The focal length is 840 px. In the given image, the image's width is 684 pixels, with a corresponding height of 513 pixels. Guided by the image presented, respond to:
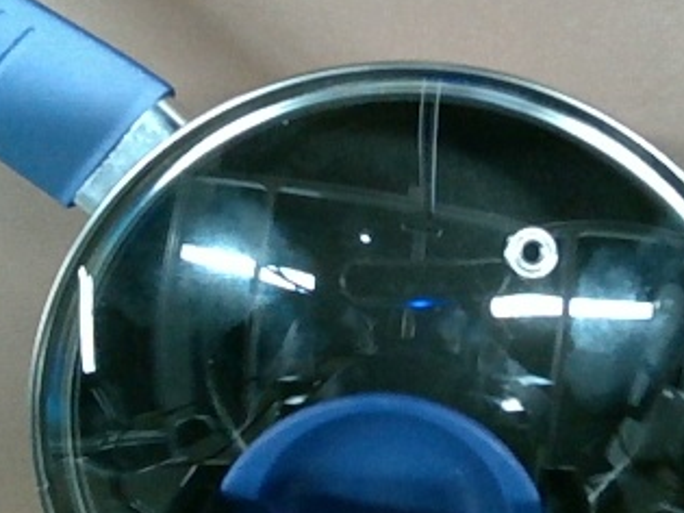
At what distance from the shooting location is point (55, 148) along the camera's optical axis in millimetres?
196

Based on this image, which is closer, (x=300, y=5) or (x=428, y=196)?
(x=428, y=196)

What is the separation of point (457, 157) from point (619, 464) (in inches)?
2.95

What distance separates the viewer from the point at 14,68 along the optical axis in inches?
7.36

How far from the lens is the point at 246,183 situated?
7.11 inches

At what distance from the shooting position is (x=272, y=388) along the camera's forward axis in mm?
186

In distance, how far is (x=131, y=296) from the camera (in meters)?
0.19

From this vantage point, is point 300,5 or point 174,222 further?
point 300,5

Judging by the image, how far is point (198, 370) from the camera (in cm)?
19.1

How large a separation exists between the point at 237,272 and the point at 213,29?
111 mm

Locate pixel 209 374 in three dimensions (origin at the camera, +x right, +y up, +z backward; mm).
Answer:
(-28, -26, -190)

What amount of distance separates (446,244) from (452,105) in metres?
0.03

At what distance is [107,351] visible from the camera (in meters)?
0.19

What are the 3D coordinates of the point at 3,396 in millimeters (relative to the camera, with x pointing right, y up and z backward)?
(-114, -47, -301)

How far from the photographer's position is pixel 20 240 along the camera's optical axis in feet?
0.95

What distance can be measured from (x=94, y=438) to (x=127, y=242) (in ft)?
0.15

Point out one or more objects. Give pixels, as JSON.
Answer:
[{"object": "clear glass lid", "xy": [454, 279]}]

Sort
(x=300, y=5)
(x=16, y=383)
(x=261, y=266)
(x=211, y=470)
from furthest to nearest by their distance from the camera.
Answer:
(x=16, y=383)
(x=300, y=5)
(x=261, y=266)
(x=211, y=470)
